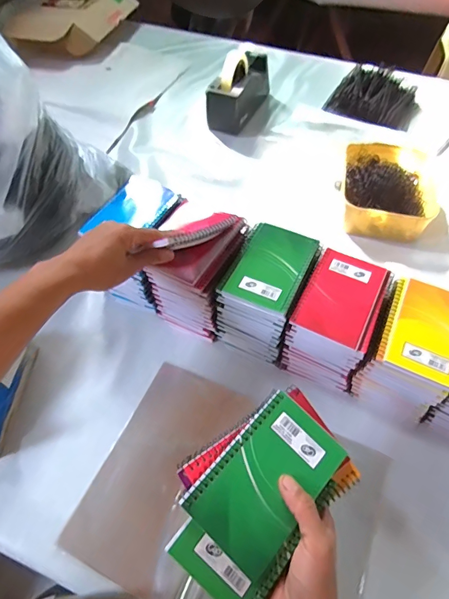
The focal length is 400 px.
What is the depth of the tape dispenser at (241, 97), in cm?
90.8
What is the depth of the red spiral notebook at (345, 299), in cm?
49.0
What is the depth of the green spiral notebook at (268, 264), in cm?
51.8
